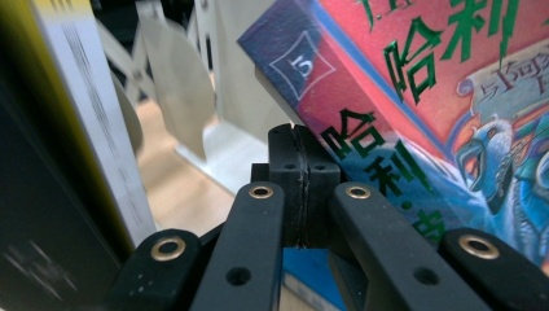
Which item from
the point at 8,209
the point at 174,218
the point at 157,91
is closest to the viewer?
the point at 8,209

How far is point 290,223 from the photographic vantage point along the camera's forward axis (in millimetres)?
93

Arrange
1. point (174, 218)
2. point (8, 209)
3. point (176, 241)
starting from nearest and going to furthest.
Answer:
point (176, 241) < point (8, 209) < point (174, 218)

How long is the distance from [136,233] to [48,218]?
0.151 feet

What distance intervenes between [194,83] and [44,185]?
158 mm

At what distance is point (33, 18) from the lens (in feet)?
0.255

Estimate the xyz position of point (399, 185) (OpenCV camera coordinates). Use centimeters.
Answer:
(4.3, 1.0, 9.5)

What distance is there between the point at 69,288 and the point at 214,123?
0.276 m

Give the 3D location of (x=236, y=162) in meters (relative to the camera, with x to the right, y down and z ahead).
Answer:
(-0.044, 0.008, 0.324)

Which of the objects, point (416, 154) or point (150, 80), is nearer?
point (416, 154)

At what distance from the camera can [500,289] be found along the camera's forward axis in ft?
0.157

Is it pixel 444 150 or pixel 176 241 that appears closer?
pixel 176 241

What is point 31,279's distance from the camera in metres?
0.106

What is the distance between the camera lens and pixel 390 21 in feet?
0.306

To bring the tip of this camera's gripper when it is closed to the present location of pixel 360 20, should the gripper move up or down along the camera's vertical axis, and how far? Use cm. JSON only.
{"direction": "up", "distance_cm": 4.7}

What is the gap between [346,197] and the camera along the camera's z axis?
2.95 inches

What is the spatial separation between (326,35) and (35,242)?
12.2 centimetres

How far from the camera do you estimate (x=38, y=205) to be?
94 mm

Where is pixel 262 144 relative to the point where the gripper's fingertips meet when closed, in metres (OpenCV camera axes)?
(-0.025, -0.016, 0.240)

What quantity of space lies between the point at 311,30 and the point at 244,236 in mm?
63

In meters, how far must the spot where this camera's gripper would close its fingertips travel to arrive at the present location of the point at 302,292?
0.140

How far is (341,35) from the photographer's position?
0.087 metres

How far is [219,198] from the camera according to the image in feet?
0.938

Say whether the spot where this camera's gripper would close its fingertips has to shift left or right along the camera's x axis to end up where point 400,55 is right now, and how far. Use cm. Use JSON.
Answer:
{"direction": "right", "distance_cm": 3.3}

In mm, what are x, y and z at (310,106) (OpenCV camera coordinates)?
(12, -16, 92)

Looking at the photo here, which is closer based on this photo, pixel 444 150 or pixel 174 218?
pixel 444 150

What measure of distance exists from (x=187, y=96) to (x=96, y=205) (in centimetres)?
15.3
